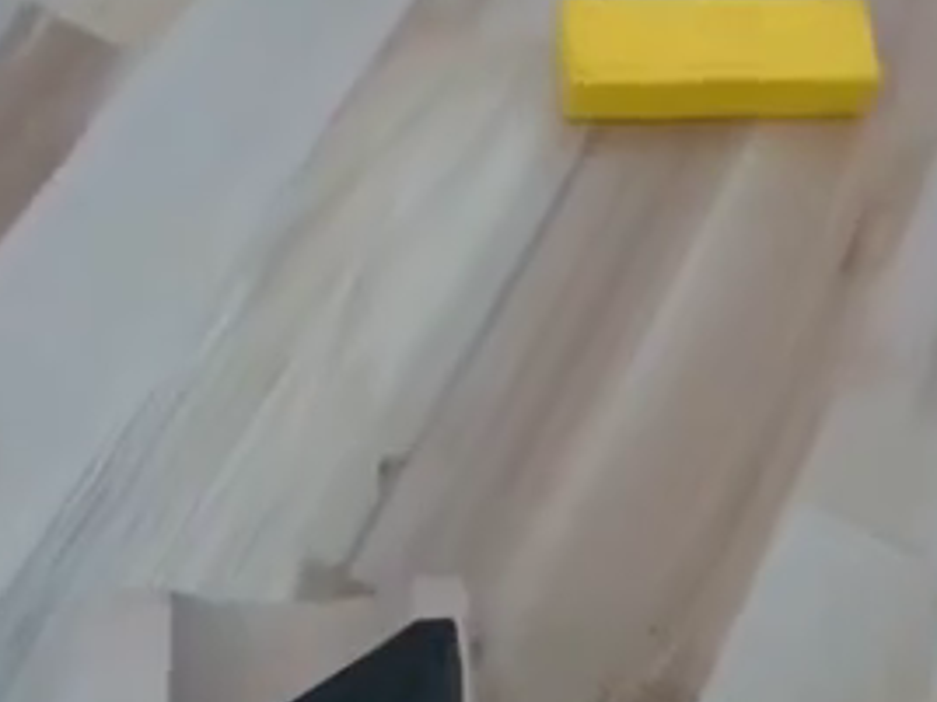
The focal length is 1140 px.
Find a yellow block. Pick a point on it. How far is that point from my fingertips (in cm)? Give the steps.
Where the fingertips would meet: pixel (707, 670), depth: about 11.0 cm
Yellow block: pixel (718, 54), depth: about 26.3 cm
Ahead = object depth - fingertip depth = 26.3 - 11.0 = 15.3 cm
Right of the fingertips: about 1.7 cm
Down from the fingertips: about -11.6 cm
Total distance = sqrt(ahead^2 + right^2 + down^2) = sqrt(15.3^2 + 1.7^2 + (-11.6)^2) = 19.3 cm
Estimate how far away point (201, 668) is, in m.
0.217
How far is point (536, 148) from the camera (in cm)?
26.6
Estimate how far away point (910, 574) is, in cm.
24.6
